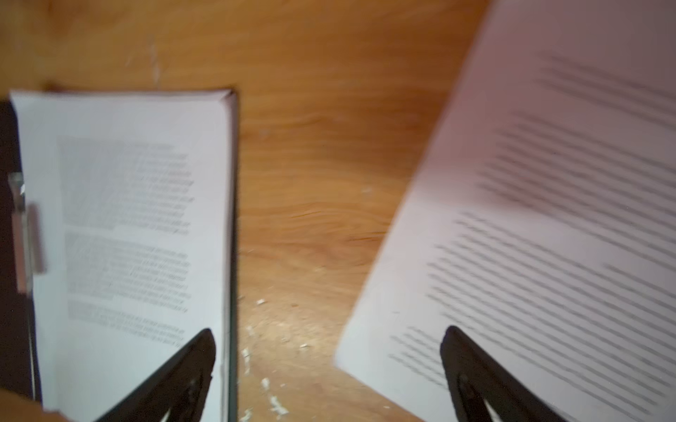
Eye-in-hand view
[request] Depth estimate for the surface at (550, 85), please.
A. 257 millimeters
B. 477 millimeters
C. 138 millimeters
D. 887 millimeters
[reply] C. 138 millimeters
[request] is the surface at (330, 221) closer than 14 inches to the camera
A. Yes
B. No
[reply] A. Yes
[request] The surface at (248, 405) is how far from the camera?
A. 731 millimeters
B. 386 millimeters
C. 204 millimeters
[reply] C. 204 millimeters
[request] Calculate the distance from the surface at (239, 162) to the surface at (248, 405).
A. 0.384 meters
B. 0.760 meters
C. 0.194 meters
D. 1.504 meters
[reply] C. 0.194 meters
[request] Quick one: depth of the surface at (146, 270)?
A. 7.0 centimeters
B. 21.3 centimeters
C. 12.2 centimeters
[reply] B. 21.3 centimeters
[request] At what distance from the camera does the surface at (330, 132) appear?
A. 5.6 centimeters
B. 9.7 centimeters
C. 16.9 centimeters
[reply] C. 16.9 centimeters
